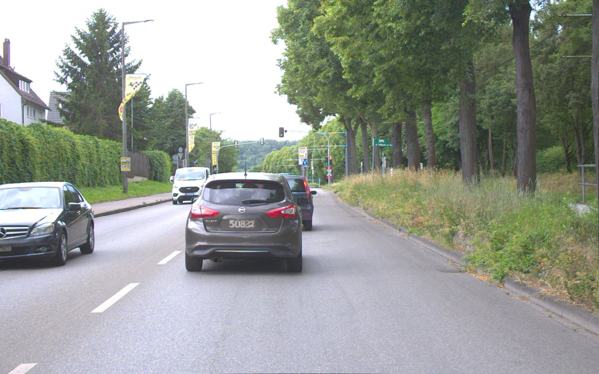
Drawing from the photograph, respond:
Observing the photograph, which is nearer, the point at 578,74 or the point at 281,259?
the point at 281,259

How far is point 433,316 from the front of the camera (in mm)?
11538

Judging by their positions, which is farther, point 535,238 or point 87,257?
point 87,257

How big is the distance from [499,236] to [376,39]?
1785 cm

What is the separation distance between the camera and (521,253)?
14.9m

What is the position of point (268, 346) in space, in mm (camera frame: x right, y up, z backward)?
(-255, -1427, -9417)

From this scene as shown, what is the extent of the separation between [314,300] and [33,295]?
11.9 feet

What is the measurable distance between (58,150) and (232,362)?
45754mm

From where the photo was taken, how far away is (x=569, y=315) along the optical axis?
11439mm

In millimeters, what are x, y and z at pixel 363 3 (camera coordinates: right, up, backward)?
(1913, 5184, -31011)

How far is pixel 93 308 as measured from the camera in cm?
1214

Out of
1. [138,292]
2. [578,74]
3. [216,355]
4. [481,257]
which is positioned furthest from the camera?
[578,74]

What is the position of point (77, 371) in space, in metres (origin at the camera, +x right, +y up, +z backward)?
(-1.70, -1.44, -8.26)

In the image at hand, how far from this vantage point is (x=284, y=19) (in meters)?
51.2

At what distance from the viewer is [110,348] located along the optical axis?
30.9 feet

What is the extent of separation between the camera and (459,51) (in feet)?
113

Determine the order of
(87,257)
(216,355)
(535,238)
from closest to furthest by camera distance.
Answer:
(216,355) → (535,238) → (87,257)

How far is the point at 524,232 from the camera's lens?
1617cm

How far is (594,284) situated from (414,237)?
14.9 m

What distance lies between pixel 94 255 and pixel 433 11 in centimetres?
1246

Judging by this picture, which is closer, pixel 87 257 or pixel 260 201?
pixel 260 201

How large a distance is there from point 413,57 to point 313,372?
74.6 feet

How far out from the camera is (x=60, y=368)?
27.7ft
